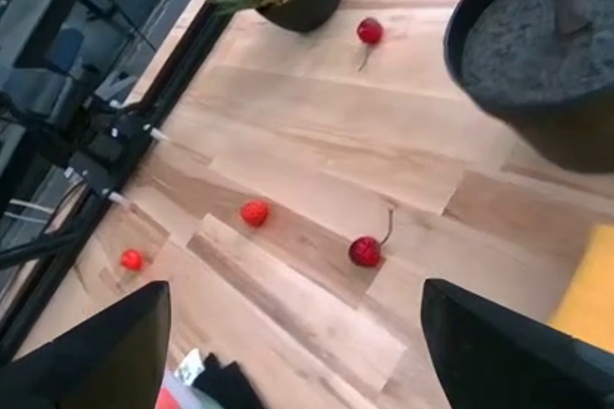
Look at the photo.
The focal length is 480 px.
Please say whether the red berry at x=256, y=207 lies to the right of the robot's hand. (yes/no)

no

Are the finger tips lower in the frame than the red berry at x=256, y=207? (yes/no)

yes

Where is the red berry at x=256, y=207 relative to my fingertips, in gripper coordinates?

1.4 cm left, 9.0 cm down and 32.1 cm forward

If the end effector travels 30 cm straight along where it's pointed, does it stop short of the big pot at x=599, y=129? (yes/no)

no

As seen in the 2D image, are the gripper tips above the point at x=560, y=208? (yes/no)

no

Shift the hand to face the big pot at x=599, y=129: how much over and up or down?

14.9 cm right and 1.7 cm up

